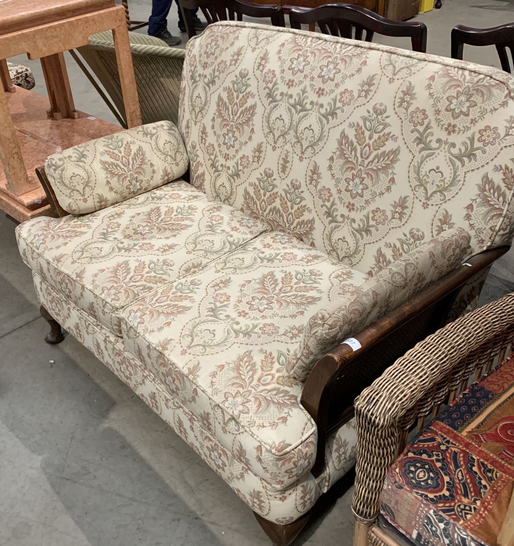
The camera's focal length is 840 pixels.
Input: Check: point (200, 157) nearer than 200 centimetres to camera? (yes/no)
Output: No.
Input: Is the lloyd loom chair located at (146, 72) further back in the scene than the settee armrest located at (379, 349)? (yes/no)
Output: Yes.
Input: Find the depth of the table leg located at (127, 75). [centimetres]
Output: The distance from the camera to the table leg located at (127, 75) is 291.8 centimetres.
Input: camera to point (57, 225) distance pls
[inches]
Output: The range from the camera to point (57, 225) is 101.2 inches.
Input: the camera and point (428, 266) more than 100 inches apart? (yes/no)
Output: No.
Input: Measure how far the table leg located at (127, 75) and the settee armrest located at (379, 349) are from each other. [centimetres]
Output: The real-world distance between the table leg located at (127, 75) and the settee armrest located at (379, 349) is approximately 144.5 centimetres.
